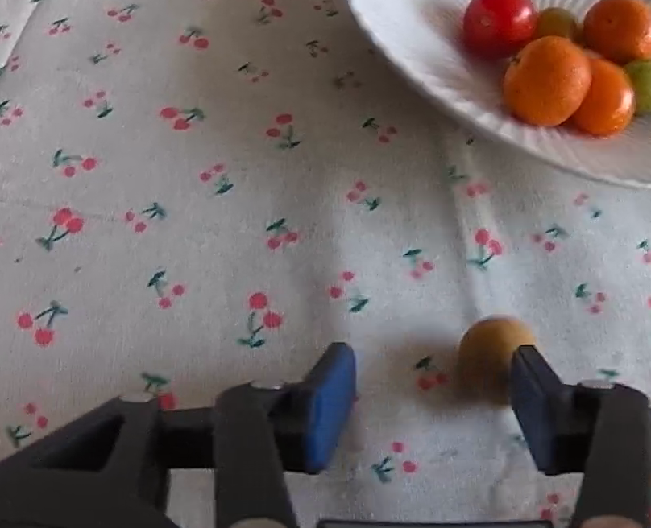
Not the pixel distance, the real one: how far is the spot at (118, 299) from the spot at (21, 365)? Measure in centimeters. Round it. 4 cm.
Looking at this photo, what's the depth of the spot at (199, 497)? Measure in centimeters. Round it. 15 cm.
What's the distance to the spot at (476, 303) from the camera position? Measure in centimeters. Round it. 20 cm.
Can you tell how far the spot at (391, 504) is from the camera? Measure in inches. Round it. 6 in.
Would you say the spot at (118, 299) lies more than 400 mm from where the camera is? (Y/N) N.
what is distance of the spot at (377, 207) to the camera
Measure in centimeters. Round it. 22 cm.
